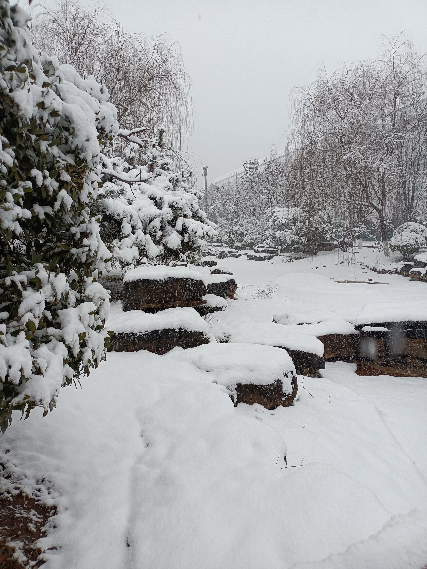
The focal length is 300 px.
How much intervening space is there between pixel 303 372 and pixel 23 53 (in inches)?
146

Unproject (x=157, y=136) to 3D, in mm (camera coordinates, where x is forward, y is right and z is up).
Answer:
(5789, -1100, 2897)

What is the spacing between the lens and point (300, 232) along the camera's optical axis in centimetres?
1473

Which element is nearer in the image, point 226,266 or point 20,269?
point 20,269

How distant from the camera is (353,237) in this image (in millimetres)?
12070

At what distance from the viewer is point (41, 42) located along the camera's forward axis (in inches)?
195

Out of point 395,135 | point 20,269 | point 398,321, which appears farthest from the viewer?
point 395,135

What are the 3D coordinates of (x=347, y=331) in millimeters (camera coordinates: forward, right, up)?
(4375, 1981, -701)

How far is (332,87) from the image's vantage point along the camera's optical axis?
9.29 m

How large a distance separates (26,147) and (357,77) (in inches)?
448

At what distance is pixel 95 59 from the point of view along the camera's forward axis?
5219 millimetres

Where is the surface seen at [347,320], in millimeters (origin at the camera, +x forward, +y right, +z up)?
(4684, 2126, -564)

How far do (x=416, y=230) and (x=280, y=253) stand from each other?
7143 mm

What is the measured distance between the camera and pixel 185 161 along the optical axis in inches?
231

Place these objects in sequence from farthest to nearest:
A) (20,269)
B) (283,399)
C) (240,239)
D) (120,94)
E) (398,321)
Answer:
(240,239), (120,94), (398,321), (283,399), (20,269)

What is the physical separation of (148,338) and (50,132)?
2.36 m

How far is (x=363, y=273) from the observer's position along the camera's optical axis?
951 centimetres

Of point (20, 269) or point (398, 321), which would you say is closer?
point (20, 269)

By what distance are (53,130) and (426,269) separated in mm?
9122

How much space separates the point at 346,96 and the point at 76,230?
35.5ft

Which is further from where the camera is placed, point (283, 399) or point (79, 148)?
point (283, 399)

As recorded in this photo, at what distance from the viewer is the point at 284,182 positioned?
1769 centimetres

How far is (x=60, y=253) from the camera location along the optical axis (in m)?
1.36
